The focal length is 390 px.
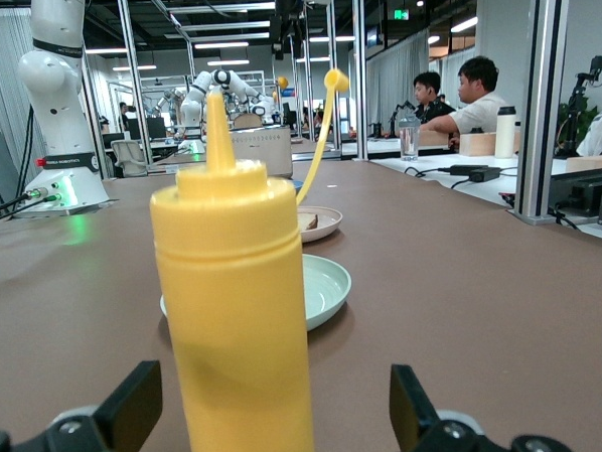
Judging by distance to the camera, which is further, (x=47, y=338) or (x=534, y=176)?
(x=534, y=176)

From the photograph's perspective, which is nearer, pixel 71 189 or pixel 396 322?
pixel 396 322

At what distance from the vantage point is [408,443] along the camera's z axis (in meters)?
0.12

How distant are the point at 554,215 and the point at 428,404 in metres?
0.69

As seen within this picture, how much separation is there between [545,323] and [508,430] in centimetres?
15.4

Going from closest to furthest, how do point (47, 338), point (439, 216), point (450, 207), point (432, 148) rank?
point (47, 338)
point (439, 216)
point (450, 207)
point (432, 148)

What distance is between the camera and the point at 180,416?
0.871 feet

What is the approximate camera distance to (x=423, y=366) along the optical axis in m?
0.30

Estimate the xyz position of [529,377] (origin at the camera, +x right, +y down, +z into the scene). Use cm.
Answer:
(16.8, 11.1, 28.0)

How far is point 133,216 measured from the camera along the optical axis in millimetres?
922

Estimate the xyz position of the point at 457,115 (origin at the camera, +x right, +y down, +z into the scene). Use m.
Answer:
(0.957, -0.677, 2.366)

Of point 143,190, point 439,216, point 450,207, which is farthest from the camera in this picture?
point 143,190

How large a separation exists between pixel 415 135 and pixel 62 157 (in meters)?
1.33

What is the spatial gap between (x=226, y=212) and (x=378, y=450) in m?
0.18

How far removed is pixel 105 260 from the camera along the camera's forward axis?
618 millimetres

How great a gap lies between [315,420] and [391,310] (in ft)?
0.55

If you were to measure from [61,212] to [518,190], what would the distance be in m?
1.06

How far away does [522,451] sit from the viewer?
0.09m

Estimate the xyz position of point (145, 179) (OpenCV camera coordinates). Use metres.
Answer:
(-0.652, -0.194, 1.639)

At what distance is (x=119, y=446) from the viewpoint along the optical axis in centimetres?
11.6

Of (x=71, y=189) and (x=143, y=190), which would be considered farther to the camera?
(x=143, y=190)

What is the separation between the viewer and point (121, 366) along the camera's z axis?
0.33 meters

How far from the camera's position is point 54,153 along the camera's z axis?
1.02 m
